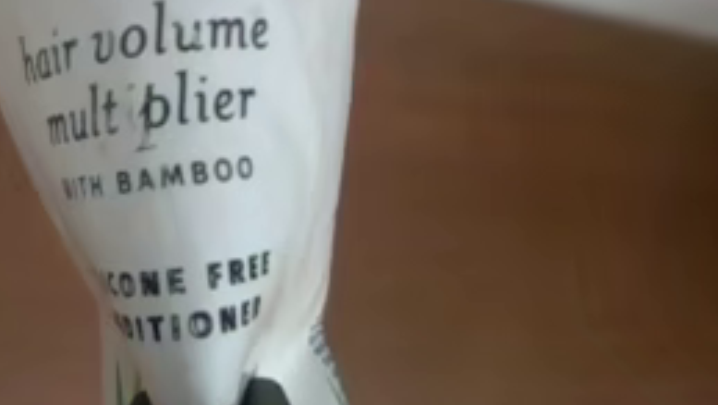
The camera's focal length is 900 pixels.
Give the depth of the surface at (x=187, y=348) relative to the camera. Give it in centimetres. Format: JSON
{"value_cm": 8.4}
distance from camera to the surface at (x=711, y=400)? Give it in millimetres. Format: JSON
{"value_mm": 815}
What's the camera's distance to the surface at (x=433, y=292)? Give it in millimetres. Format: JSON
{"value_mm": 663}
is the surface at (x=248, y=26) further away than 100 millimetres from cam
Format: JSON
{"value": false}
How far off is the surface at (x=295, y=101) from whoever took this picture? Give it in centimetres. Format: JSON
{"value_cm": 8.7}
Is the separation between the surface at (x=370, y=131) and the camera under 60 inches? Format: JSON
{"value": true}
